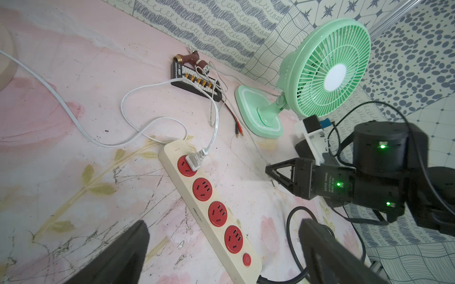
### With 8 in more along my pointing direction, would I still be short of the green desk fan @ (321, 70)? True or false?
true

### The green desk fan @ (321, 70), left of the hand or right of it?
right

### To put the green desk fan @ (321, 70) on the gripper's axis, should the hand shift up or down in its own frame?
up

